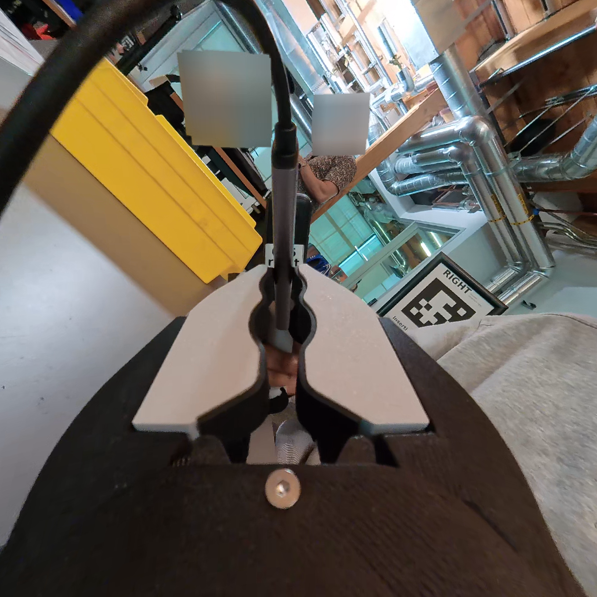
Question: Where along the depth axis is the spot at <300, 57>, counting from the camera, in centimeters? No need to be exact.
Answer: 449 cm

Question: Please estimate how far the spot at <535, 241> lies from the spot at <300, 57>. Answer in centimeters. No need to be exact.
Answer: 428 cm

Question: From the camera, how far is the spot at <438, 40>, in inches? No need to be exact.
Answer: 86 in

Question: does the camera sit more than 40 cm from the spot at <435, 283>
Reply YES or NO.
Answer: YES

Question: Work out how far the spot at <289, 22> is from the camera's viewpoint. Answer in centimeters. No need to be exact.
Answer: 396 cm

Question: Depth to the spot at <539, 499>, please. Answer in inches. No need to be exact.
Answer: 9 in

